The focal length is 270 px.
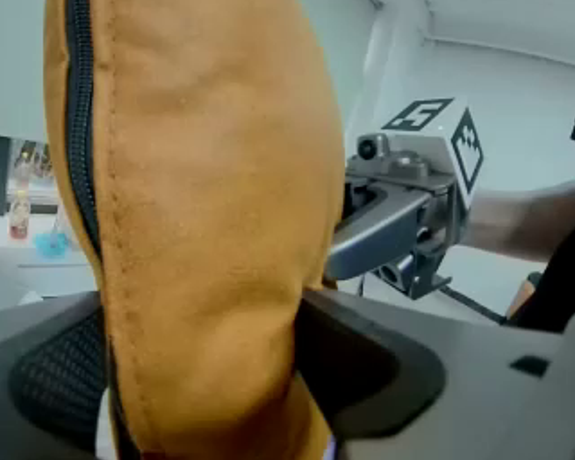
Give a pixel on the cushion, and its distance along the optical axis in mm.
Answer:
[193,189], 63 mm

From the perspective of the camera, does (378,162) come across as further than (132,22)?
Yes

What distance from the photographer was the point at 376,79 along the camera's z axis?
7.584 feet

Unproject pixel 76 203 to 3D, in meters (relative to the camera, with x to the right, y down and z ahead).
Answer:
(-0.048, -0.004, 0.051)

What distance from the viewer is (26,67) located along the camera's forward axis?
0.59 metres

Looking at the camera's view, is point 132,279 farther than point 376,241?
No

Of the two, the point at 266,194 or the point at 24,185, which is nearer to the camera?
the point at 266,194

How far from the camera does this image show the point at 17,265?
2.399 feet

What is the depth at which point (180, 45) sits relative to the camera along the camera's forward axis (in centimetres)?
5.2

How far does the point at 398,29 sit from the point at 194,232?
302.6 cm

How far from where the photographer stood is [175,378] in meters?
0.07

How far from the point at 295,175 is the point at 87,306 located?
71 millimetres

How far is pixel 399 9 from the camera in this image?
2.10 meters

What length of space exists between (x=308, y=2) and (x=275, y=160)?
205.4 cm

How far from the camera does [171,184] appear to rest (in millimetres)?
59

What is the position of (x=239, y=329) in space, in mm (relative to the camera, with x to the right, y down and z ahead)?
(-13, 30, 80)

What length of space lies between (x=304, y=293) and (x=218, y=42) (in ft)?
0.27

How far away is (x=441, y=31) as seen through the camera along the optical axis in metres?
2.53
